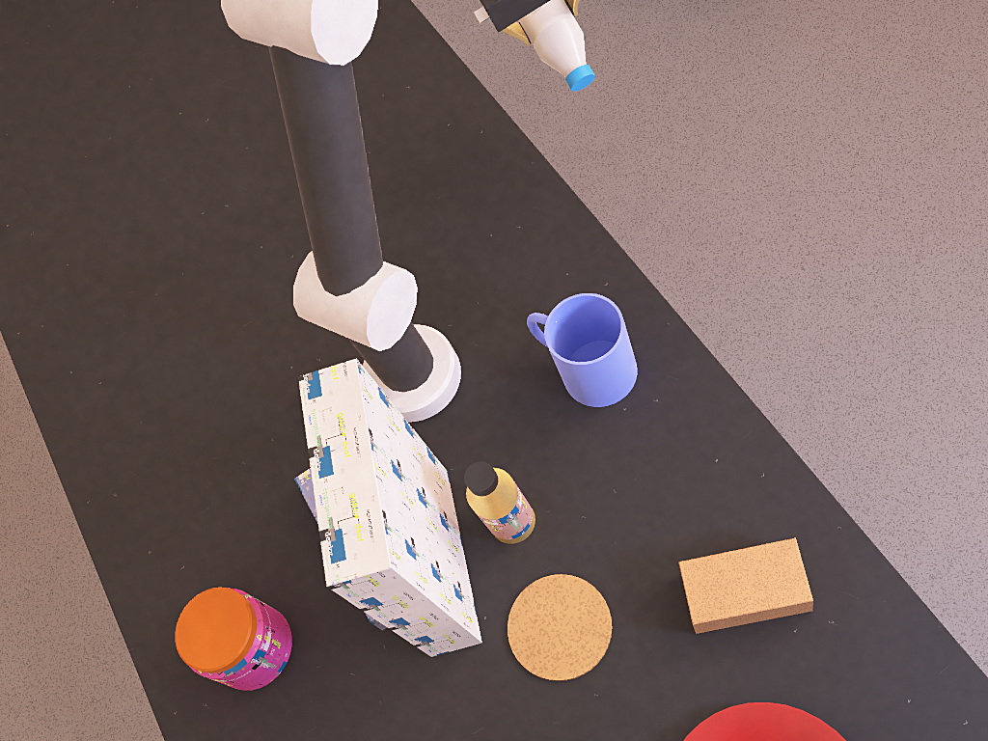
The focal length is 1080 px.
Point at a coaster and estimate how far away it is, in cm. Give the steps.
Pixel: (560, 627)
Opposite edges: (559, 574), (559, 680)
Size in the image = 680 − 574 = 106 px
True size ≈ 10.3 cm
Depth = focal length × true size ÷ size in the image = 1080 × 10.3 ÷ 106 = 104.9 cm
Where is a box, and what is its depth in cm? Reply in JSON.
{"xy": [385, 512], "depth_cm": 86.6}
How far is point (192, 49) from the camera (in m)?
1.557
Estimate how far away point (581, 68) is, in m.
1.176
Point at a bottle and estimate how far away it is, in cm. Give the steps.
Pixel: (559, 41)
Opposite edges: (540, 59), (583, 34)
Size in the image = √((583 − 540)² + (59 − 34)²) = 50 px
True size ≈ 5.3 cm
Depth = focal length × true size ÷ size in the image = 1080 × 5.3 ÷ 50 = 114.5 cm
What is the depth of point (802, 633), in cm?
101.0
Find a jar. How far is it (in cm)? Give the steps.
Pixel: (233, 639)
Opposite edges: (182, 611), (283, 667)
Size in the image = √((283 − 182)² + (667 − 611)²) = 115 px
True size ≈ 11.9 cm
Depth = focal length × true size ÷ size in the image = 1080 × 11.9 ÷ 115 = 111.8 cm
